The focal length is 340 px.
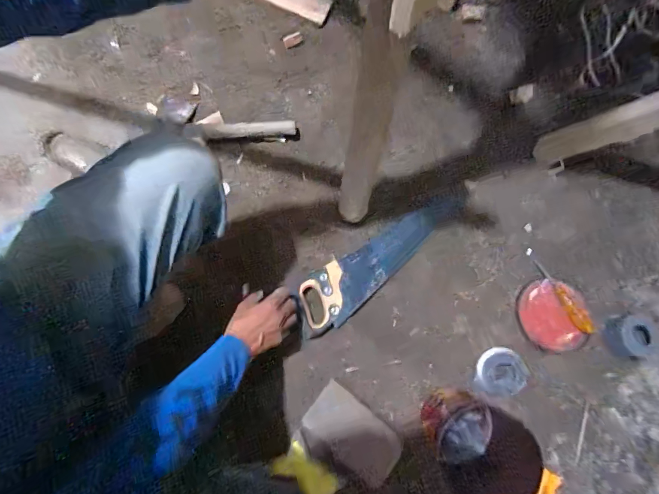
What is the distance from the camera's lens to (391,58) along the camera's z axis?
80.9 centimetres

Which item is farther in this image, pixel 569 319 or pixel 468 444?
pixel 569 319

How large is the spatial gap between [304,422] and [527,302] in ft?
1.70

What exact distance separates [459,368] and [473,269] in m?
0.21

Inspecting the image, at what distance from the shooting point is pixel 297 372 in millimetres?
679

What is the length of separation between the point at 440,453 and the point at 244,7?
1029 millimetres

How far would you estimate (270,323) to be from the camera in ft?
1.90

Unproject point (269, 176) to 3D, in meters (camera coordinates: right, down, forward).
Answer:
(-0.135, -0.157, 0.751)

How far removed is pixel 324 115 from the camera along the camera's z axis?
783 mm

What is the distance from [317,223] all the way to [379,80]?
0.38 m

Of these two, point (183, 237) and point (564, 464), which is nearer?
point (183, 237)

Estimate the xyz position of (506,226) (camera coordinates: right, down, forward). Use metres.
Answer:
(0.393, -0.045, 0.746)

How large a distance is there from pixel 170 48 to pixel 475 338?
3.013 ft

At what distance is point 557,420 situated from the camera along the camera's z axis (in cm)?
69.9

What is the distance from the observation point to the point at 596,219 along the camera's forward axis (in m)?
0.74

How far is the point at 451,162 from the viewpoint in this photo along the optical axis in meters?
0.76

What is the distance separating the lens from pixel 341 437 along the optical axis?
2.077 ft

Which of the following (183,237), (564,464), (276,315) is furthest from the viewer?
(564,464)

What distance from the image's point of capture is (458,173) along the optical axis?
755mm

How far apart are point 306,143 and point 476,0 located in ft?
1.82

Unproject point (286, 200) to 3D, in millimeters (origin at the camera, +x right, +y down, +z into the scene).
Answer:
(-96, -103, 751)

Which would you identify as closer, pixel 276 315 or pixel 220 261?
pixel 276 315

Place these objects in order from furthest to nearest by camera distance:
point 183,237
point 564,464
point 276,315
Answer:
point 564,464
point 276,315
point 183,237
